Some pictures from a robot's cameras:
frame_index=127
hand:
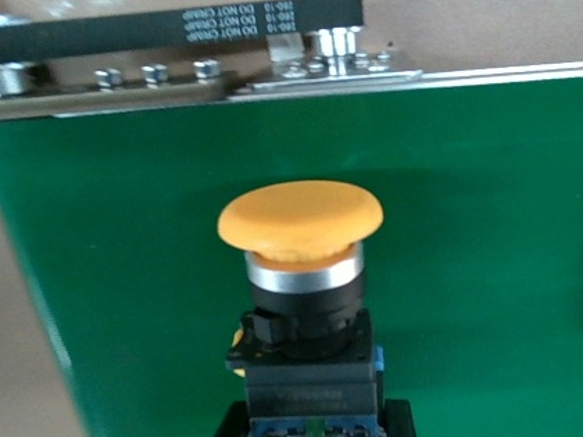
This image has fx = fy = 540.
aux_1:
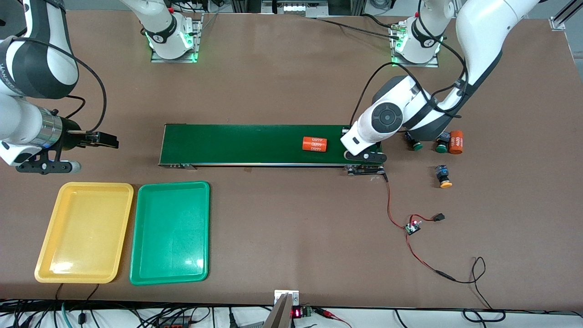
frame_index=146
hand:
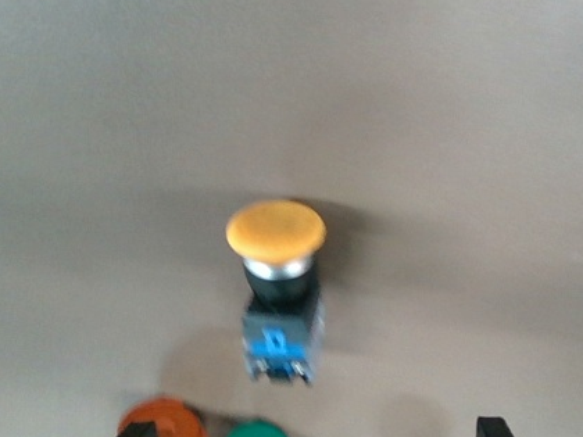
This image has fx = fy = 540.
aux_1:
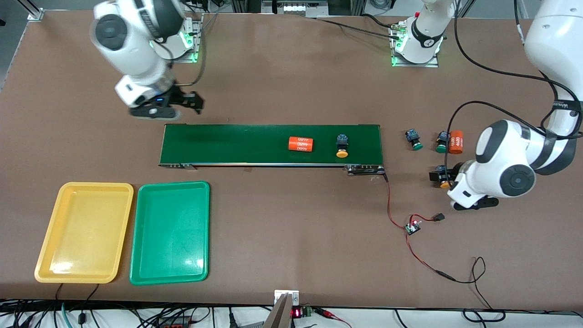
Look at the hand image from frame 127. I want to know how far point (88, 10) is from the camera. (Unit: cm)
Maybe 21.6 cm.

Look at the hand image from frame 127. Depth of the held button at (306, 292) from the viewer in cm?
The depth is 12.1 cm.

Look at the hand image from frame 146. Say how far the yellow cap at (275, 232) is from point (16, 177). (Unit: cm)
approx 13.5 cm

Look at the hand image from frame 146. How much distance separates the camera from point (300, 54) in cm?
Estimated at 21.6 cm.

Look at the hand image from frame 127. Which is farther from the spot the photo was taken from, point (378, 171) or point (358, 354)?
That's point (378, 171).

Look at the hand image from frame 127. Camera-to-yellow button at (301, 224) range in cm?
I'd say 12.1 cm.

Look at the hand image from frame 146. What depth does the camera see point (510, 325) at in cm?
24.6 cm or so.

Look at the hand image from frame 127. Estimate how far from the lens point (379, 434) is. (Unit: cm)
I'd say 13.3 cm.

